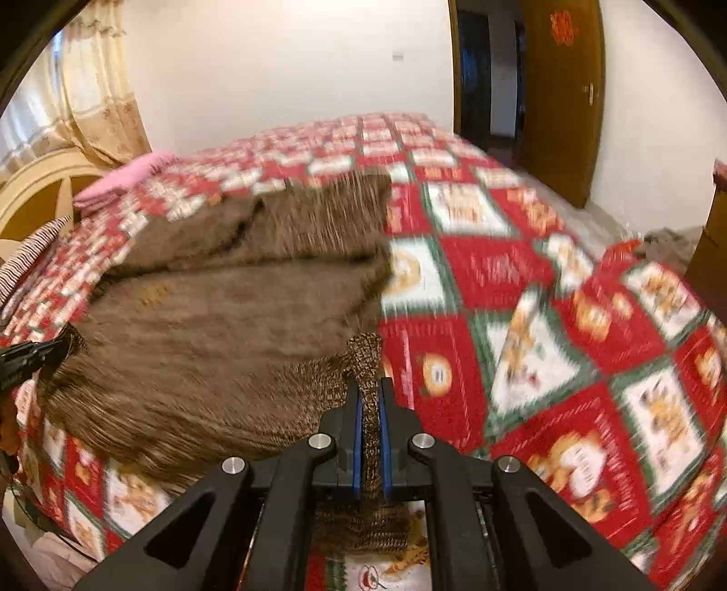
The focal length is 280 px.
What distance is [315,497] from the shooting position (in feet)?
0.200

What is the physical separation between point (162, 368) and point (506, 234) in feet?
1.094

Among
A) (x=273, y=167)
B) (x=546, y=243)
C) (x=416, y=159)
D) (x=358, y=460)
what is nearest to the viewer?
(x=358, y=460)

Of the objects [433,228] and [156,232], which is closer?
[433,228]

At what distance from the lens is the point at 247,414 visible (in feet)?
0.476

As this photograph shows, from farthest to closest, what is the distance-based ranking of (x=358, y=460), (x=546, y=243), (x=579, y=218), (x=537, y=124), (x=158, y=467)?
1. (x=537, y=124)
2. (x=579, y=218)
3. (x=546, y=243)
4. (x=158, y=467)
5. (x=358, y=460)

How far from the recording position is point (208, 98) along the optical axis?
1405 millimetres

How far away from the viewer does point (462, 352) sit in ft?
0.540

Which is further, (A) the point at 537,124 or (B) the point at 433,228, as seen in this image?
(A) the point at 537,124

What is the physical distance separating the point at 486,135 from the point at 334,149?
3.772 meters

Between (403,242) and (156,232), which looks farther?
(156,232)

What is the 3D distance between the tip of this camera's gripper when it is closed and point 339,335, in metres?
0.054

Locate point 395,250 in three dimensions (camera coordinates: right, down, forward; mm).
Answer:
(26, -55, 241)

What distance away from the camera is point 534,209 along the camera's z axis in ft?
0.937

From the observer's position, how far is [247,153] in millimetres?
702

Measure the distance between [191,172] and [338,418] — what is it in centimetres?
100.8

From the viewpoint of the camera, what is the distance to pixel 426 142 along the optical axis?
0.560m

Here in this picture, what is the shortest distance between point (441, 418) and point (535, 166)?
2.811 metres

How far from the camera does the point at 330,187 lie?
0.330m

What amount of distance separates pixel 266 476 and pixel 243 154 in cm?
93.9

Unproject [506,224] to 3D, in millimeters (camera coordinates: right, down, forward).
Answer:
(151, -95, 264)

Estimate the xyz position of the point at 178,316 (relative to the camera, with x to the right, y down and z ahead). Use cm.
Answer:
(-17.0, 0.3, 21.1)

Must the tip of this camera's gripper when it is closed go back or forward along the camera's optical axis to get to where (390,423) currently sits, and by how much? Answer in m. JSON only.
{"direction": "back", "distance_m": 0.043}

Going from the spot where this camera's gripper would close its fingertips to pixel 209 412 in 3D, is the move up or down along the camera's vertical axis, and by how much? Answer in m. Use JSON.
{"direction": "down", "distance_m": 0.025}

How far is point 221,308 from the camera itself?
8.33 inches

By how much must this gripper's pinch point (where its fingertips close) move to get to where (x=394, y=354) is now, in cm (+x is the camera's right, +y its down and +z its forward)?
(1.6, -1.1, 4.0)

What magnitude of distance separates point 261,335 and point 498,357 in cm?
15.8
